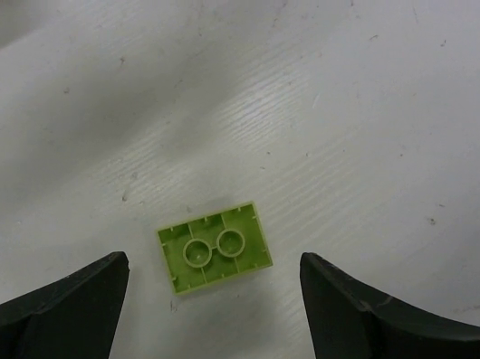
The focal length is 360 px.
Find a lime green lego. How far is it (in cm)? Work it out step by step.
Position in the image: (221, 246)
Endpoints: (167, 263), (263, 233)
Apparent size = √((263 − 167)² + (263 − 233)²) = 101 px
Real size ≈ 5.1 cm
Depth = focal length × real size ÷ apparent size = 360 × 5.1 ÷ 101 = 18.2 cm
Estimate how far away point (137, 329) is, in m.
0.18
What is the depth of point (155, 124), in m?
0.18
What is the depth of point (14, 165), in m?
0.18
